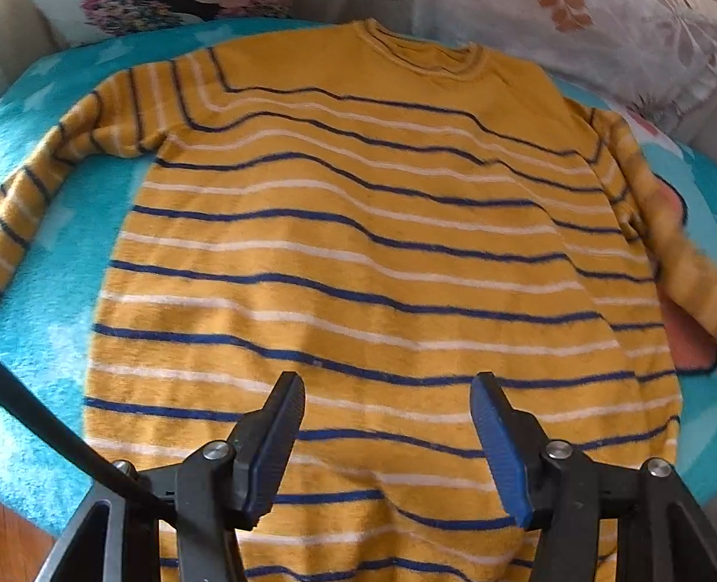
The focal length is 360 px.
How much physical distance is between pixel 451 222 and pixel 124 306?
213 millimetres

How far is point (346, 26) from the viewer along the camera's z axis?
30.6 cm

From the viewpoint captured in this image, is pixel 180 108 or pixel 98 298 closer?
pixel 98 298

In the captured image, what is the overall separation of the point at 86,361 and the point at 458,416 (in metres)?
0.224

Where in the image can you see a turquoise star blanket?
(60, 267)

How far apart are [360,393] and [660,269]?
0.911 feet

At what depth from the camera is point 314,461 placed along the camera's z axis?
0.152 m

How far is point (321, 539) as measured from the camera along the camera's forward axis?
13.5cm

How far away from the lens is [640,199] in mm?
246

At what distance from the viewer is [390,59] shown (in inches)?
11.53

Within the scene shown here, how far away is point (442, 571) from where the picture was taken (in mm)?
131

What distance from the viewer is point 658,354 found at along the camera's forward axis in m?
0.195

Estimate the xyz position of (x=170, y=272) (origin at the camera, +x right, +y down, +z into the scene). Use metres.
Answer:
(-0.112, -0.011, 0.192)

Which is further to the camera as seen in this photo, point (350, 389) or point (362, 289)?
point (362, 289)

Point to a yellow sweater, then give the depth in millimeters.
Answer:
(370, 256), 207 millimeters

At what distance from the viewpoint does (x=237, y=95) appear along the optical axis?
0.823ft

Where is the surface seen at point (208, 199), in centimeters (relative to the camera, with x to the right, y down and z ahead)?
(-9.9, -5.9, 21.5)

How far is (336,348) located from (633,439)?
0.196 metres

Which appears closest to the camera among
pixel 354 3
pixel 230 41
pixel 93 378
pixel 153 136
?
pixel 93 378
